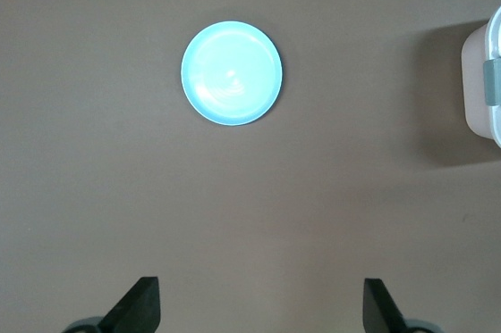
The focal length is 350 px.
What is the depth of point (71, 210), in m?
0.70
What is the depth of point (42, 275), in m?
0.73
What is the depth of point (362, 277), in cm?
70.6
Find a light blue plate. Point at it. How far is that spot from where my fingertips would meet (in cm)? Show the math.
Where the fingertips would meet: pixel (261, 298), depth ≈ 16.4 cm
Light blue plate: pixel (231, 70), depth ≈ 64.2 cm
Forward = object depth − fingertip depth = 64.2 − 16.4 = 47.8 cm
Right of the fingertips ≈ -8.5 cm
Down from the fingertips ≈ -24.3 cm
Total distance = √(forward² + right² + down²) = √(47.8² + (-8.5)² + (-24.3)²) = 54.3 cm
